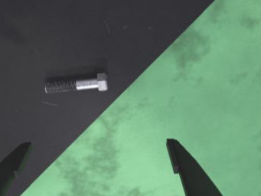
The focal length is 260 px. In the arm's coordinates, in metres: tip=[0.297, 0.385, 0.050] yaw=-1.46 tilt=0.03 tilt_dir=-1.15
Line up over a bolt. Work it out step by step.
Bolt: at (79, 84)
Going straight down, the gripper lands at: (102, 85)
Offset right in the image ≈ -0.017 m
Offset up in the image ≈ 0.000 m
Image right, in the arm's axes = (cos(yaw), sin(yaw)) = (cos(-1.46), sin(-1.46)) = (0.111, -0.994)
Image up, in the arm's axes = (-sin(yaw), cos(yaw)) = (0.994, 0.111)
Move = offset right * image right + offset up * image up = -0.017 * (0.111, -0.994) + 0.000 * (0.994, 0.111) = (-0.002, 0.017) m
Target = tip + move = (0.297, 0.385) + (-0.002, 0.017) = (0.295, 0.402) m
Distance to move = sqrt((-0.002)^2 + 0.017^2) = 0.017 m
Lined up before the move (within 0.02 m)? 0.017 < 0.02, so yes
